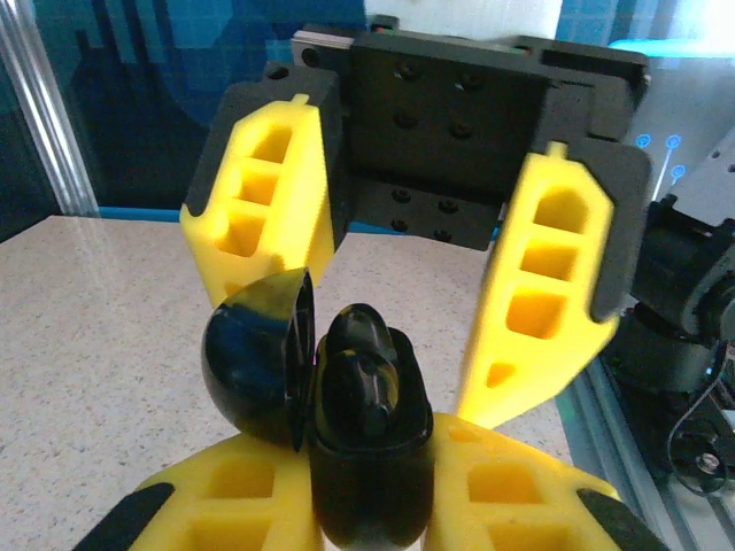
more remote of the point at column 315, row 445 and the point at column 470, row 414: the point at column 470, row 414
3D dist the point at column 308, row 44 to the point at column 470, row 414: 10.6 centimeters
lens-to-point at column 303, row 471 distance: 6.6 centimeters
the point at column 299, row 82 z distance from camera: 11.4 centimeters
sensor-to-point at column 525, row 78 distance: 10.7 centimeters
lens-to-point at column 308, row 44 distance: 12.4 centimeters
3D dist the point at column 315, row 445 to the point at column 299, row 82: 9.0 centimeters
